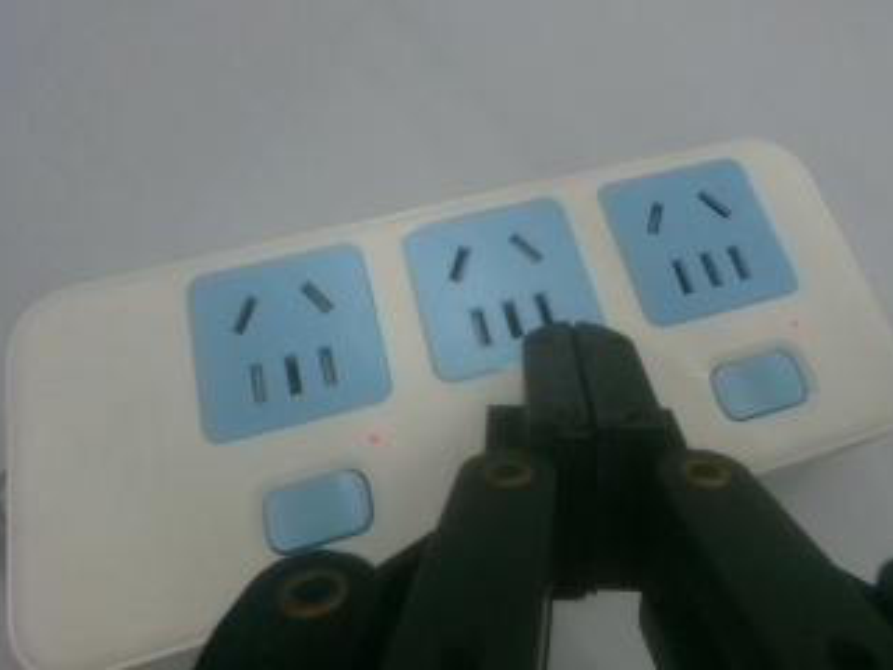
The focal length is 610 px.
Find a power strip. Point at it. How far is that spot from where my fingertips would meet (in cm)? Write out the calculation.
Where the fingertips would meet: at (566, 370), depth ≈ 11.2 cm
Power strip: at (255, 386), depth ≈ 11.0 cm
Forward = object depth − fingertip depth = 11.0 − 11.2 = -0.2 cm
Right of the fingertips ≈ -5.7 cm
Down from the fingertips ≈ 0.3 cm
Total distance = √(forward² + right² + down²) = √((-0.2)² + (-5.7)² + 0.3²) = 5.7 cm
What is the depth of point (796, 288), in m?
0.12
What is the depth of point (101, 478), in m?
0.10
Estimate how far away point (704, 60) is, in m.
0.18
